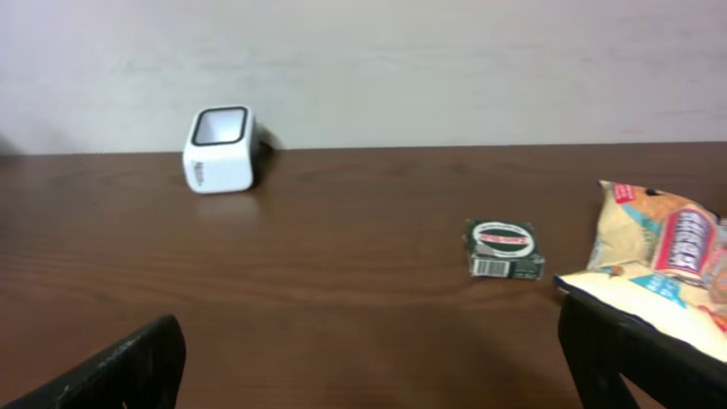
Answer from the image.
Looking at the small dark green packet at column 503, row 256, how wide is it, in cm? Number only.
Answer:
6.4
